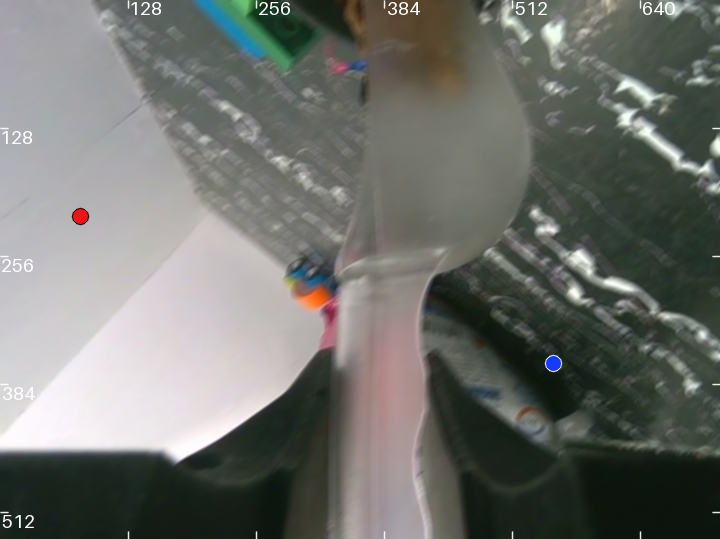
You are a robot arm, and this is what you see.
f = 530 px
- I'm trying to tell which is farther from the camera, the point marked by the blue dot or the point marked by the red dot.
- The point marked by the red dot
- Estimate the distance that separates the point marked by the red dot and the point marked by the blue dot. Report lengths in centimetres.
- 66.3 centimeters
